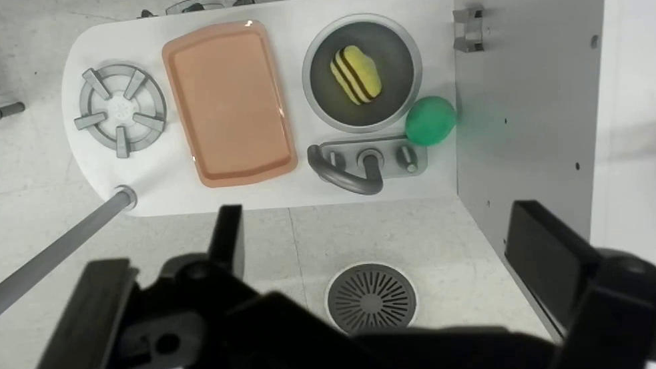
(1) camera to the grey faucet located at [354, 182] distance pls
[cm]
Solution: 57.2 cm
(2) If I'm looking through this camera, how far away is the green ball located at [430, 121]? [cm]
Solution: 65.7 cm
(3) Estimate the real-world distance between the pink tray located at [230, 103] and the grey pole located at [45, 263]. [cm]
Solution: 31.5 cm
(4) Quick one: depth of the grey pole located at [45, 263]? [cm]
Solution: 54.8 cm
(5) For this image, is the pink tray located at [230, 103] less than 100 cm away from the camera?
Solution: Yes
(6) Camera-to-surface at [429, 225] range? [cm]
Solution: 126.0 cm
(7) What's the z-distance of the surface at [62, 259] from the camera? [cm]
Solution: 57.9 cm
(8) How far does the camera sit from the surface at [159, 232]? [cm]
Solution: 131.1 cm
